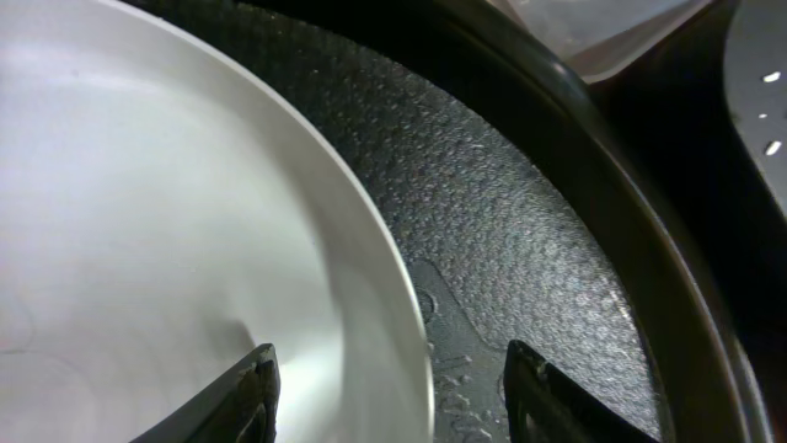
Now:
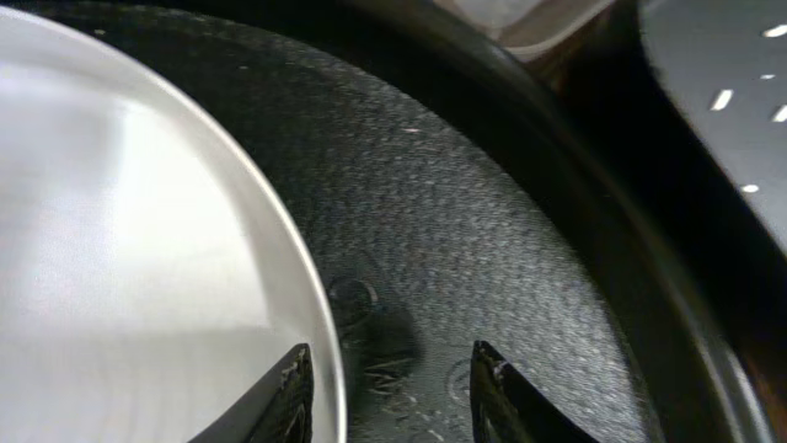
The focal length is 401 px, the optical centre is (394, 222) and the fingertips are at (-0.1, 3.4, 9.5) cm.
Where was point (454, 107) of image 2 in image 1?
[517, 126]
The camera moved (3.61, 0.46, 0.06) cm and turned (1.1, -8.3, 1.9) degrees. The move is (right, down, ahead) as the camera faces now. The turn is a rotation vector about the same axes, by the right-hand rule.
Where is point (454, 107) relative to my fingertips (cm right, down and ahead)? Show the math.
In image 1: (517, 126)
Lens distortion: small
With the camera's turn undone = (517, 126) rotated by (-1.1, 8.3, -1.9) degrees = (580, 124)
Parallax in x = 580 - 454 = 126 px
Pixels from centre = 580 - 394 = 186 px
Depth = (focal length * move right - pixels from centre * move ahead) / parallax = (401 * 3.61 - 186 * 0.06) / 126 = (1447.61 - 11.16) / 126 = 1436.45 / 126 = 11.4 cm
Right of the camera = (x - centre x) * depth / focal length = (454 - 394) * 11.4 / 401 = 1.7 cm
Down from the camera = (y - centre y) * depth / focal length = (107 - 222) * 11.4 / 401 = -3.3 cm
Offset = (right, down, depth) - fingertips = (1.7, -3.3, 11.4) - (-0.1, 3.4, 9.5) = (1.8, -6.7, 1.9) cm
Would closing now pinch that exact spot? no
